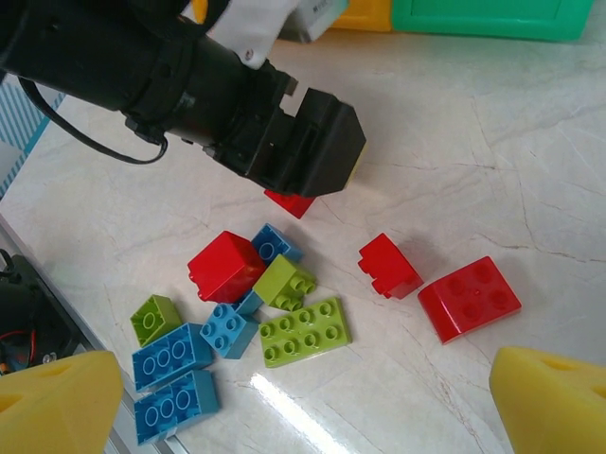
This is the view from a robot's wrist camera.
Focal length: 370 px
the small red lego @ x=388, y=266 camera depth	22 cm.
depth of the curved red lego @ x=471, y=298	20 cm.
distance from camera to the point at x=132, y=347	34 cm.
the point at x=98, y=391 vs the point at x=441, y=43 nearer camera	The point at x=98, y=391.
the point at x=169, y=307 depth estimate	32 cm.
lens-to-point at x=362, y=340 distance	24 cm.
